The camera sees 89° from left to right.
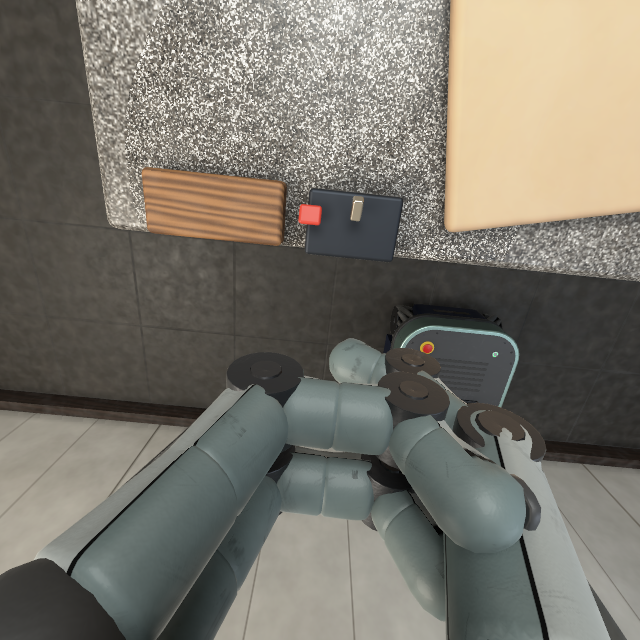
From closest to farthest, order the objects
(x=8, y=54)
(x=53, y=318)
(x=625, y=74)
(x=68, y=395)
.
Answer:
1. (x=625, y=74)
2. (x=8, y=54)
3. (x=53, y=318)
4. (x=68, y=395)

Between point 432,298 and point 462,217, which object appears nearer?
point 462,217

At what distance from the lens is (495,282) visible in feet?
4.173

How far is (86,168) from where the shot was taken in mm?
1152

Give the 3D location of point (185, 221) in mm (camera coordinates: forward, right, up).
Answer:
(466, -194, 142)

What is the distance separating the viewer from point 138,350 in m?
1.425

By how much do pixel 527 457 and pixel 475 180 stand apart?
46.0cm

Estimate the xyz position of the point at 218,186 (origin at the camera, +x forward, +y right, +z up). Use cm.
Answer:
(44.8, -14.1, 18.5)

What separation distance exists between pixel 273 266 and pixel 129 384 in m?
0.893

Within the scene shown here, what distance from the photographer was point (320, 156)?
0.457m

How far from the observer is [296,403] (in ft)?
0.226

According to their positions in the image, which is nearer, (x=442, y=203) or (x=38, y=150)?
(x=442, y=203)

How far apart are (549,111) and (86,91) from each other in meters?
1.341

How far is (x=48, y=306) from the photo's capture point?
4.449 ft

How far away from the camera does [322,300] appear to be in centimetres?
131.7

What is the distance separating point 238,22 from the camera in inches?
15.88

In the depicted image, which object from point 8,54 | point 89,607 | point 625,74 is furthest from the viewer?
point 8,54

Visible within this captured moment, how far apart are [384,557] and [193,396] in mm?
1013

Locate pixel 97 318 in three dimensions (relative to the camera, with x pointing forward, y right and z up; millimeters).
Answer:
(1371, -946, 6)

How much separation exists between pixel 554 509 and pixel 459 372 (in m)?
1.179

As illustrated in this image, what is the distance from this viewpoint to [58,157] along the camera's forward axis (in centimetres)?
114.1

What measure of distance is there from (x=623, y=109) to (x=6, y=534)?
172.4 cm
